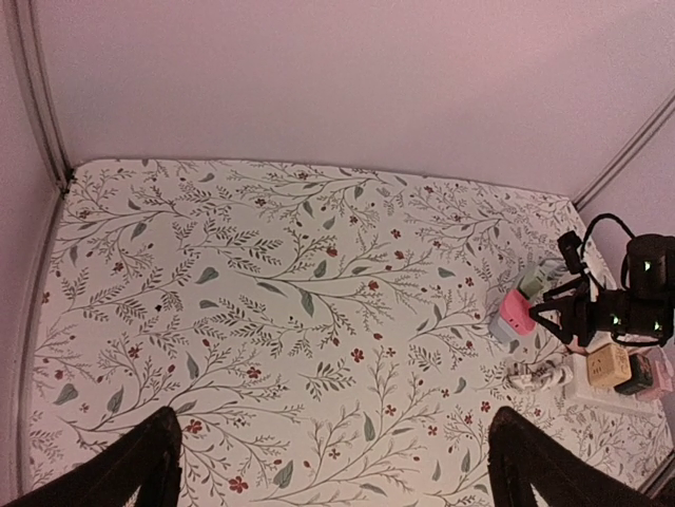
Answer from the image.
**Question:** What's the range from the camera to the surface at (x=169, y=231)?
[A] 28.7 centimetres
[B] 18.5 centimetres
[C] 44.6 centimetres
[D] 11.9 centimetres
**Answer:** [C] 44.6 centimetres

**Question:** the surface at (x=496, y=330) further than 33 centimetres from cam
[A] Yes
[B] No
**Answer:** [A] Yes

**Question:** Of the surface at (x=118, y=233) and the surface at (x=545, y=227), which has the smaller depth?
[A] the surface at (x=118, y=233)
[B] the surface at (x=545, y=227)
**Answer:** [A] the surface at (x=118, y=233)

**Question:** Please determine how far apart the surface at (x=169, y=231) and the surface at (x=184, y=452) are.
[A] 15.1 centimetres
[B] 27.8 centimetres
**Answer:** [B] 27.8 centimetres

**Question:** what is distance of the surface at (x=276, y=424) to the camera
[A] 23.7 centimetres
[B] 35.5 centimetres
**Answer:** [B] 35.5 centimetres

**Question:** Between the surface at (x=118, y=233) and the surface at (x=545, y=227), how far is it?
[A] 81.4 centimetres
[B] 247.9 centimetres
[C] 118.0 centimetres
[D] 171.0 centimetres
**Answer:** [A] 81.4 centimetres

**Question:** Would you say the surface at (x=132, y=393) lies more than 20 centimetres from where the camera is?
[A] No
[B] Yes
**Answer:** [B] Yes

